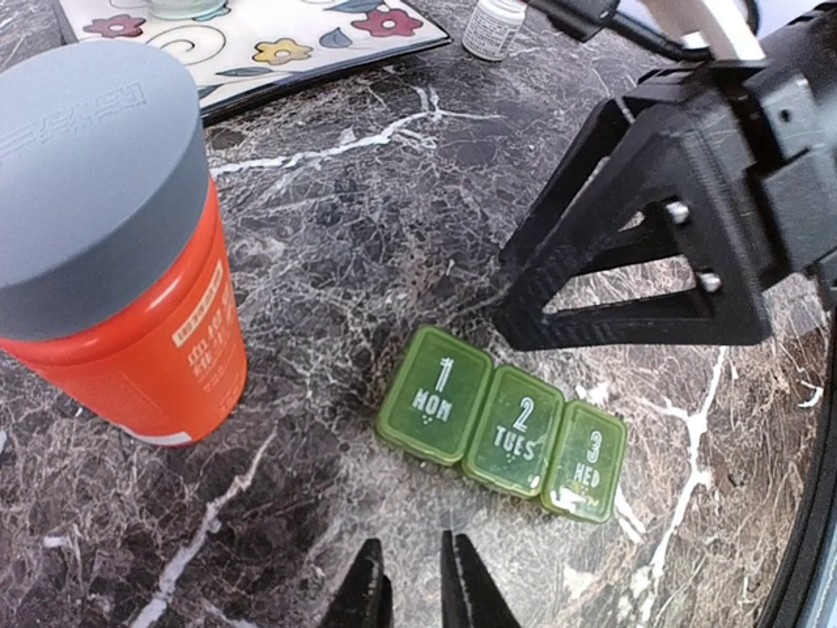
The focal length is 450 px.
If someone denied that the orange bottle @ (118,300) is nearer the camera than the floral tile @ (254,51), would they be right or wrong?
wrong

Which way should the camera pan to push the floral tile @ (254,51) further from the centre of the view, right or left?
right

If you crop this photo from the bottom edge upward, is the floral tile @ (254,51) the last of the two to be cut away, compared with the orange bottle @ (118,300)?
yes

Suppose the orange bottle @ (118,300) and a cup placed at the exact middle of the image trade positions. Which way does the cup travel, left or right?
left

